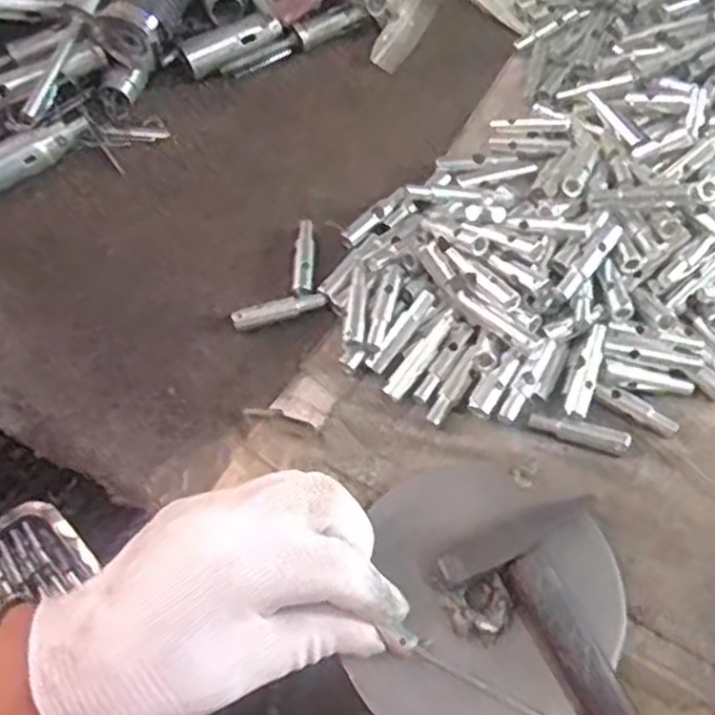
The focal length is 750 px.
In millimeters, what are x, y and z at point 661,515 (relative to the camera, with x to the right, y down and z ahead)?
(147, 76, 350)

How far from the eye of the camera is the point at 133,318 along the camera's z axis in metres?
0.43

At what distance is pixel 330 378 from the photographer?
1.337 feet

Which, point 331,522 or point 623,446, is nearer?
point 331,522

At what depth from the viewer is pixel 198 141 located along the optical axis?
1.621ft

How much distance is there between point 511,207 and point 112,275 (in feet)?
0.76

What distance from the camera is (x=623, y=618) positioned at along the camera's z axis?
1.072ft

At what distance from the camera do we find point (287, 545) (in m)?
0.30

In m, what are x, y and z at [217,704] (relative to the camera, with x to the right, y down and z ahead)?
(-0.053, 0.135, 0.301)

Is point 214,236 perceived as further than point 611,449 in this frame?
Yes

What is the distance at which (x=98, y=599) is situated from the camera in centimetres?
30.3

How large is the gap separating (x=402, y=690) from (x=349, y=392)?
15.0cm

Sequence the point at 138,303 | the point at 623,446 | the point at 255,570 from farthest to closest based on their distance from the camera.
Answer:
the point at 138,303 > the point at 623,446 > the point at 255,570

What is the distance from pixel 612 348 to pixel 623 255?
0.174 feet

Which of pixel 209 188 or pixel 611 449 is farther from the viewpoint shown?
pixel 209 188

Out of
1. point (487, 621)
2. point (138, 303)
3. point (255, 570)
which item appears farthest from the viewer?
point (138, 303)

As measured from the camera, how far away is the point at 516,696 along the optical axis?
1.038ft

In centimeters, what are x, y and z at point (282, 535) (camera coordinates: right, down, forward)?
(-2.9, 7.0, 30.4)

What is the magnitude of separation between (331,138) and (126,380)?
19.4cm

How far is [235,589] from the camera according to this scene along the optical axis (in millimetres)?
289

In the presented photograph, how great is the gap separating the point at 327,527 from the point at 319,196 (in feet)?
0.73

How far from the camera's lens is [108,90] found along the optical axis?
0.50 m

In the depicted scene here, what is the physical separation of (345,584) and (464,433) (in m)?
0.11
